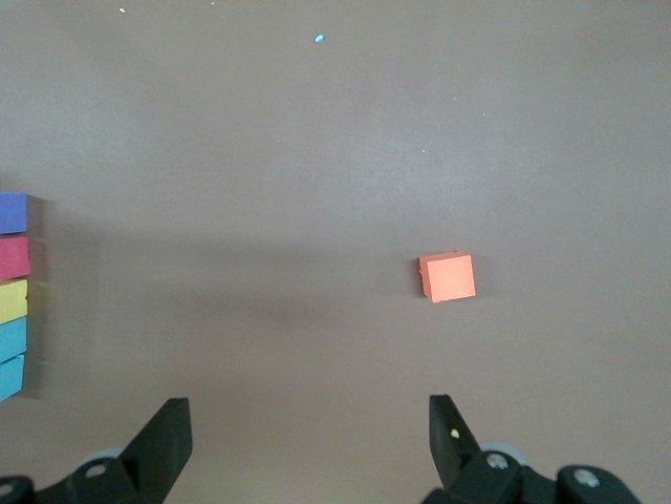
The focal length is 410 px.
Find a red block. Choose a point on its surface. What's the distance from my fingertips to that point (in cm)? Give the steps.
Where the fingertips would meet: at (311, 401), depth ≈ 16.4 cm
Red block: at (15, 265), depth ≈ 60.8 cm
Ahead = object depth - fingertip depth = 60.8 - 16.4 = 44.4 cm
Right of the fingertips ≈ -47.8 cm
Down from the fingertips ≈ -4.2 cm
Total distance = sqrt(ahead^2 + right^2 + down^2) = sqrt(44.4^2 + (-47.8)^2 + (-4.2)^2) = 65.4 cm
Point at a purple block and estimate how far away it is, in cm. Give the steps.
Location: (13, 202)
Opposite edges: (13, 193), (13, 232)
Apparent span = 232 - 193 = 39 px
Actual span ≈ 5.8 cm
Depth = focal length * actual span / apparent span = 410 * 5.8 / 39 = 61.0 cm
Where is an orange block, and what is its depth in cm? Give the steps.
Location: (448, 278)
Opposite edges: (423, 280), (472, 272)
Apparent span = sqrt((472 - 423)^2 + (280 - 272)^2) = 50 px
Actual span ≈ 6.9 cm
Depth = focal length * actual span / apparent span = 410 * 6.9 / 50 = 56.6 cm
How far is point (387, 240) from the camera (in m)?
0.618
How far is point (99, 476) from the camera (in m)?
0.100
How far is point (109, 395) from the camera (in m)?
0.661
